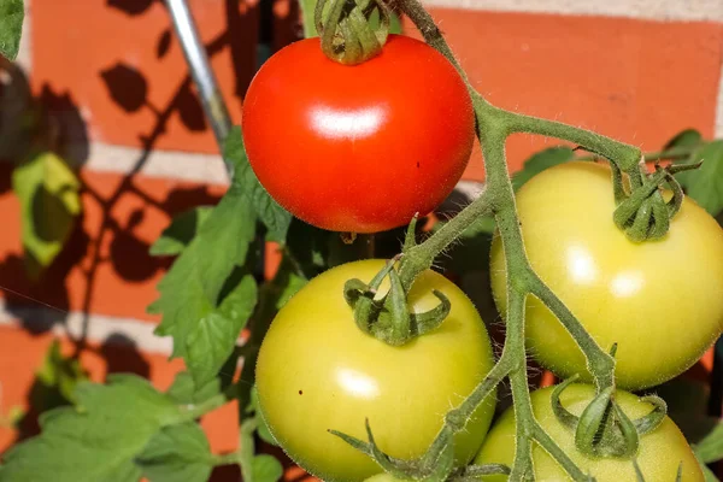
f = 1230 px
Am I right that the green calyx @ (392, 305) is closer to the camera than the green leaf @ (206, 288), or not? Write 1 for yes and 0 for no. 1
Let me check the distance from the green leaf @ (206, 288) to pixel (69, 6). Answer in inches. around 8.4 in
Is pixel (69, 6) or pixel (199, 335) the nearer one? pixel (199, 335)
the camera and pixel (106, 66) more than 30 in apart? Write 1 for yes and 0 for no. 0
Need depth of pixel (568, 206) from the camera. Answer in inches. around 13.7 in
